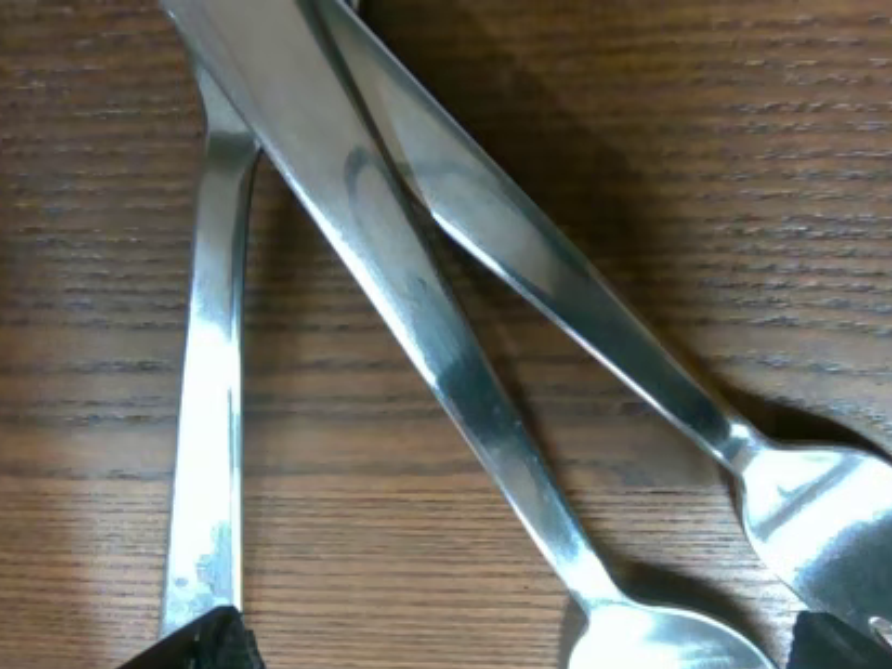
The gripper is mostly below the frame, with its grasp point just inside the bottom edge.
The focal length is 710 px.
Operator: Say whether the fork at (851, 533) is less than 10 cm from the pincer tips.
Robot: yes
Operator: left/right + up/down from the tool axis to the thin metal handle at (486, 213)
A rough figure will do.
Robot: left 0 cm, then up 5 cm
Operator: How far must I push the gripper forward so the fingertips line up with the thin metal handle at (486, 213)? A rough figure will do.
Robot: 3 cm
